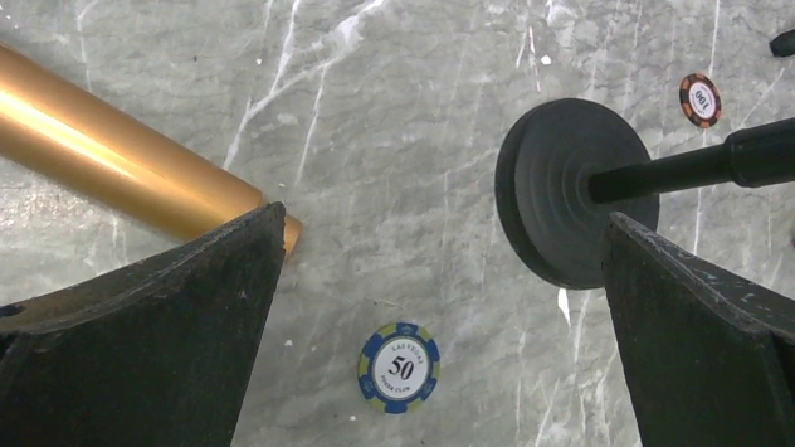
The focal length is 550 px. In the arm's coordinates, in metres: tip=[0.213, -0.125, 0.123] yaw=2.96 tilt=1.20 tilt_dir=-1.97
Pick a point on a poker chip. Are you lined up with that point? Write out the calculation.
Poker chip: at (400, 353)
Spot straight below the gripper: (328, 248)
Offset right in the image ~ 0.036 m
Offset up in the image ~ -0.046 m
Image right, in the arm's axes = (cos(yaw), sin(yaw)) = (cos(2.96), sin(2.96)) = (-0.984, 0.181)
Image up, in the arm's axes = (-sin(yaw), cos(yaw)) = (-0.181, -0.984)
Move = offset right * image right + offset up * image up = 0.036 * (-0.984, 0.181) + (-0.046) * (-0.181, -0.984) = (-0.027, 0.052) m
New position = tip + move = (0.213, -0.125) + (-0.027, 0.052) = (0.186, -0.073) m
Length of the move = sqrt((-0.027)**2 + 0.052**2) = 0.059 m
Lined up (within 0.02 m)? 0.059 >= 0.02, so no
